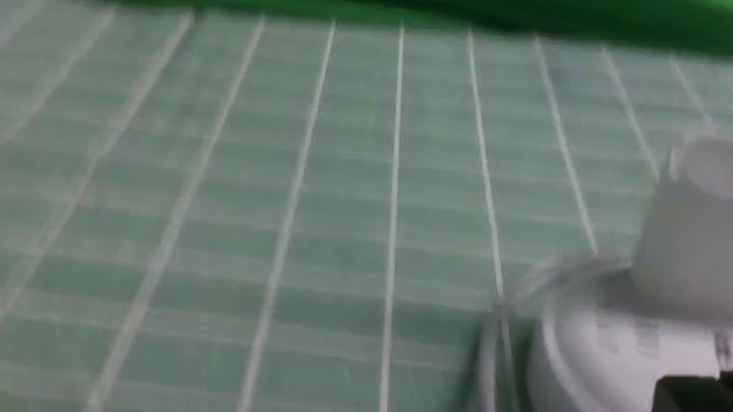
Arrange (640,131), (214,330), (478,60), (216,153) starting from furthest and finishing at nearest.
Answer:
1. (478,60)
2. (640,131)
3. (216,153)
4. (214,330)

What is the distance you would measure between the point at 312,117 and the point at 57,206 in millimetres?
158

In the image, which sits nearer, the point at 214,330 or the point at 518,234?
the point at 214,330

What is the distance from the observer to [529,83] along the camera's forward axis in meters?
0.581

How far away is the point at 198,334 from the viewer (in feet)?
1.130

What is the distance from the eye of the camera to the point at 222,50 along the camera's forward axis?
22.82 inches

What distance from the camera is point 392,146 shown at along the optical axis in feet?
1.609

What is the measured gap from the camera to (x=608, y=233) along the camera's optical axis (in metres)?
0.437

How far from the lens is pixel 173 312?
1.163ft

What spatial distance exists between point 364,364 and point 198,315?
71 mm

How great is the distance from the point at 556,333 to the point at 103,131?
276 mm

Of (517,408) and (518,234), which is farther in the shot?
(518,234)

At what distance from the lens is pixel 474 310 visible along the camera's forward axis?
37.5 centimetres

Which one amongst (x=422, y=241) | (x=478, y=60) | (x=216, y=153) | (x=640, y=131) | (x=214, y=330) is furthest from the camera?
(x=478, y=60)

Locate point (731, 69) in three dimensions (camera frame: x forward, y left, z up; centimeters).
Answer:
(62.9, -26.1, 9.8)

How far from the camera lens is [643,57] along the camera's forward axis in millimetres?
633

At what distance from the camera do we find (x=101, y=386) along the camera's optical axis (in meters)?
0.316

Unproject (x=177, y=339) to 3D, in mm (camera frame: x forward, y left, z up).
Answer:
(341, 73, -52)

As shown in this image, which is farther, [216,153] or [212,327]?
[216,153]

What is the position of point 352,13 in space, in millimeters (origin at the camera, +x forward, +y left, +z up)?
(641, 10, 140)

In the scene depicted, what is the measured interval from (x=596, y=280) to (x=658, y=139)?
21.1cm

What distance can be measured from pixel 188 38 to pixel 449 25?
18.9 cm

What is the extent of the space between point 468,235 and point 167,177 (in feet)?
0.499
